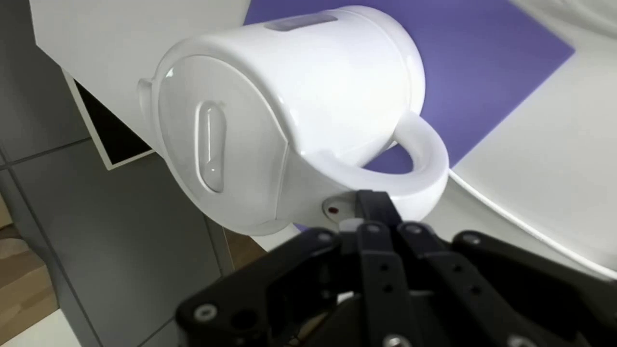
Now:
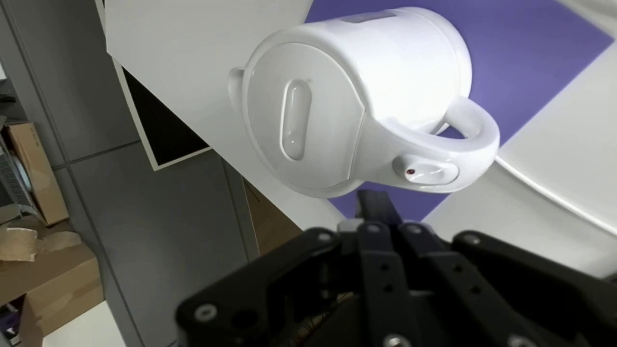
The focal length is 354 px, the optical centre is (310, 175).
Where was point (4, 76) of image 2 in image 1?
out of view
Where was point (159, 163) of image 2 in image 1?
[113, 161]
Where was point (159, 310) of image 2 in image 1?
[121, 314]
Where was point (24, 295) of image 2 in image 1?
out of view
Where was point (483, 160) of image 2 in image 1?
[429, 201]
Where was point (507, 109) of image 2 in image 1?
[462, 124]
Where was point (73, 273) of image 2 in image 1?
[19, 283]
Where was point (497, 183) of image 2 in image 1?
[456, 203]
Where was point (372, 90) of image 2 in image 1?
[296, 118]
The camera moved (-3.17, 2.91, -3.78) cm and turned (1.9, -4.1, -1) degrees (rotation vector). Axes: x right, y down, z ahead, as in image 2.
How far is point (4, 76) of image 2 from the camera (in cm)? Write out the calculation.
In image 1: out of view, so can't triangulate
Estimated depth ≈ 103.7 cm
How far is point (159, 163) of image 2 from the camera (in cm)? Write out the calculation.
In image 1: (113, 161)
Lens distortion: small
Without the rotation = (113, 161) rotated by (-1.9, 4.1, 1) degrees = (145, 170)
Parallax in x = 145 − 159 = -14 px
Pixels from centre = 145 − 310 = -165 px
Depth = (focal length × move right − pixels from centre × move ahead) / parallax = (354 × (-3.17) − (-165) × (-3.78)) / (-14) = (-1122.18 − 623.7) / (-14) = -1745.88 / (-14) = 124.7 cm
